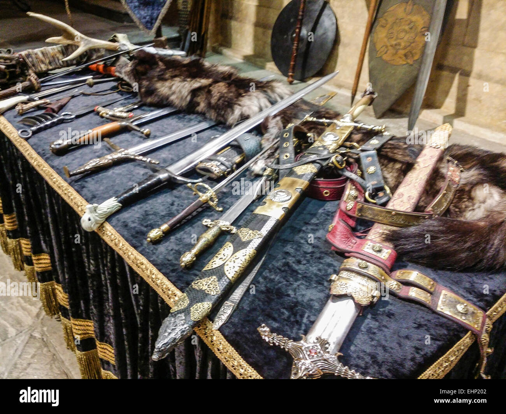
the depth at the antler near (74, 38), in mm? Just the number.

1676

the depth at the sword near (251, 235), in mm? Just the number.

875

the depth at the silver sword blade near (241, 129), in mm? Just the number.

1225

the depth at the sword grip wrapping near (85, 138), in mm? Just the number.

1232

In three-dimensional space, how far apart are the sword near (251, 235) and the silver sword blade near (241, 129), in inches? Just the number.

17.4

